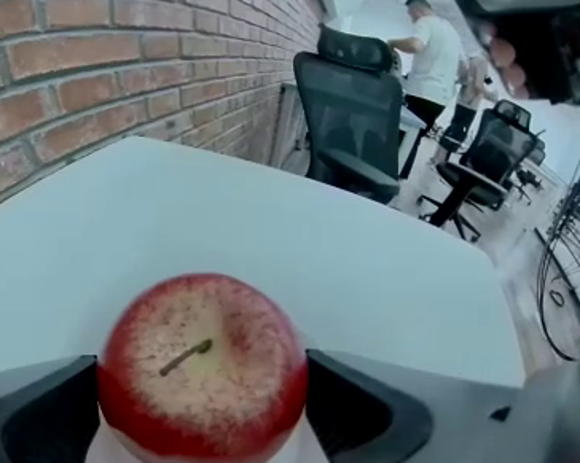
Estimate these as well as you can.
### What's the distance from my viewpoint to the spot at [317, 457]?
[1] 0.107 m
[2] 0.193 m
1

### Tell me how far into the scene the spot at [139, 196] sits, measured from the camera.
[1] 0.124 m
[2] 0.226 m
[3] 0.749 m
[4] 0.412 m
2

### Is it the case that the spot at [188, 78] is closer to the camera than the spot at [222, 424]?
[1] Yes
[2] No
2

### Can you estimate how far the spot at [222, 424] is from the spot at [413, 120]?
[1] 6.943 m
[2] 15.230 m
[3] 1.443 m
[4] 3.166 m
3

